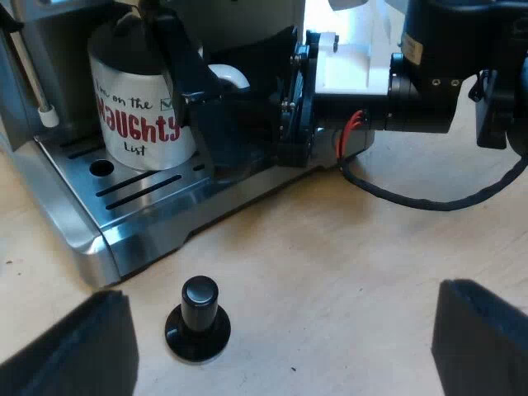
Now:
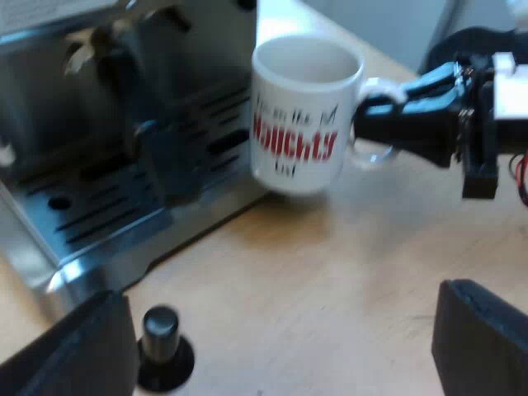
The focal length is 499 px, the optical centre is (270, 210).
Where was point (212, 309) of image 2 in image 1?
[248, 283]
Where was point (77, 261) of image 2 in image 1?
[117, 227]
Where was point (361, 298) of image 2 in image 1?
[401, 282]
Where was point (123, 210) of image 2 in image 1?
[165, 178]
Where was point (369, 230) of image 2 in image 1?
[412, 212]
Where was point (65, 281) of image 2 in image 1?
[106, 245]
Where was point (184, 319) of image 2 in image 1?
[222, 291]
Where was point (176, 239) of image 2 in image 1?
[215, 210]
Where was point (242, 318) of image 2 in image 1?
[278, 294]
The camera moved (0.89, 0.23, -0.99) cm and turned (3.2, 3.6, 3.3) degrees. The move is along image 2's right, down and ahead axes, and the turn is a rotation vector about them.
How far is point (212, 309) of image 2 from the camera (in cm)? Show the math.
Same point in image 1: (248, 283)
Lens distortion: small
Without the rotation = (248, 283) rotated by (-3.2, -3.6, -3.3) degrees = (221, 314)
Disparity in x = 221 − 212 = 9 px, too small to triangulate
Estimated depth ≈ 42.9 cm
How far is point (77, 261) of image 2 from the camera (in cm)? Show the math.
Same point in image 1: (117, 227)
Lens distortion: small
Without the rotation = (117, 227) rotated by (-3.2, -3.6, -3.3) degrees = (83, 266)
Disparity in x = 83 − 77 = 6 px, too small to triangulate
Estimated depth ≈ 38.0 cm
